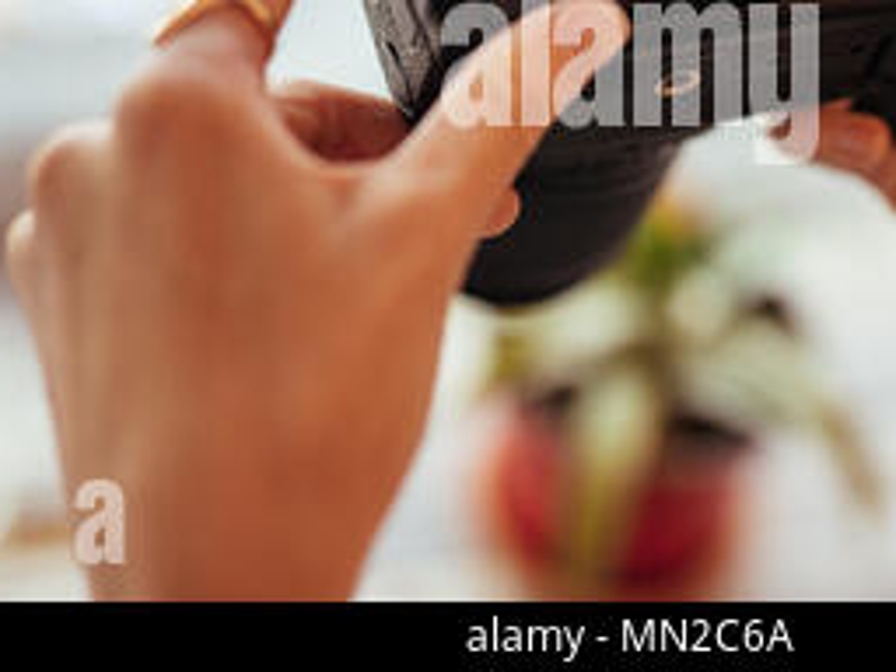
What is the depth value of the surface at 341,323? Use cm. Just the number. 32.8
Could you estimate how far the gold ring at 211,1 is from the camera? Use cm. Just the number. 36.1
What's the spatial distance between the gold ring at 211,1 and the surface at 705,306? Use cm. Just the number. 22.6
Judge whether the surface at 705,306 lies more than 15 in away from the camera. Yes.
